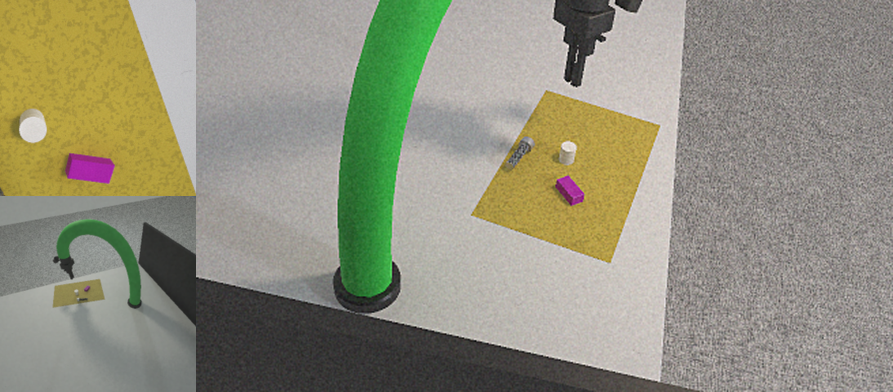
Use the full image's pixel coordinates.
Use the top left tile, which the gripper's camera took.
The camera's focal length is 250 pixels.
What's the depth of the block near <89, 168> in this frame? 10.7 inches
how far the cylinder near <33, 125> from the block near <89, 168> 3.2 inches
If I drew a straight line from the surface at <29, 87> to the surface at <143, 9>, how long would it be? 5.0 inches
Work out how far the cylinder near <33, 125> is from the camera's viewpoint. 9.1 inches
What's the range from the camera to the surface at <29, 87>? 10.0 inches
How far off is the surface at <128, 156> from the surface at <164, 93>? 3.0 inches
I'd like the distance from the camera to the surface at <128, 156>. 11.9 inches
